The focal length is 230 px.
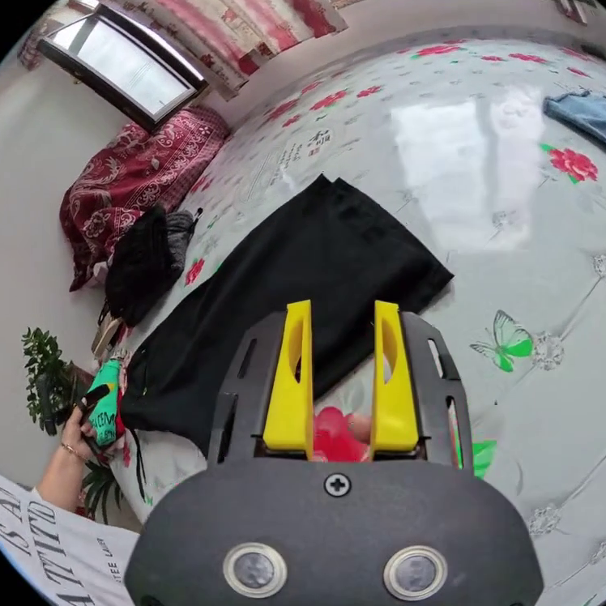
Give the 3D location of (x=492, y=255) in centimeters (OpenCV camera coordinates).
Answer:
(22.7, -6.0, 21.3)

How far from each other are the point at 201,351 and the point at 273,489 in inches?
17.91

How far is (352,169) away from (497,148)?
296 mm

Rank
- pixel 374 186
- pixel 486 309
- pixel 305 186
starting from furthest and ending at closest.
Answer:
pixel 305 186 → pixel 374 186 → pixel 486 309

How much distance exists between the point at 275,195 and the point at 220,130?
63.48 inches

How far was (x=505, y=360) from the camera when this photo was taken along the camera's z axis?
0.167 meters

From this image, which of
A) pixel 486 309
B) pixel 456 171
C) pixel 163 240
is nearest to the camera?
pixel 486 309

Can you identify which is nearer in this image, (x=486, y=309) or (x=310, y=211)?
(x=486, y=309)

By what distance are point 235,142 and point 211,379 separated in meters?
1.544

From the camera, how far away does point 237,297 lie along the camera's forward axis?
43.8cm

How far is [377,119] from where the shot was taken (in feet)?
1.602

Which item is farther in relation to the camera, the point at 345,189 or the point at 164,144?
the point at 164,144

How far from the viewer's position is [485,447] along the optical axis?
0.146 m

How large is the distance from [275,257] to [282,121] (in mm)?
988

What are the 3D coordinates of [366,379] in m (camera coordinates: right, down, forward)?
(0.073, 0.090, 0.251)

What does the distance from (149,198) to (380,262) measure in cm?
153.6

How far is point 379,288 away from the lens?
27.7 cm

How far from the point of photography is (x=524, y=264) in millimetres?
184

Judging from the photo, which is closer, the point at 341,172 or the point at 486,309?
the point at 486,309

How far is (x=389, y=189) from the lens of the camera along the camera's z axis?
0.352m

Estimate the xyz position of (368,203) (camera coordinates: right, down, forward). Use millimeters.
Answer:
(108, -170, 358)

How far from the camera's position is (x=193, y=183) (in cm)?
138.3

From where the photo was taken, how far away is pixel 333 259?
1.146 ft
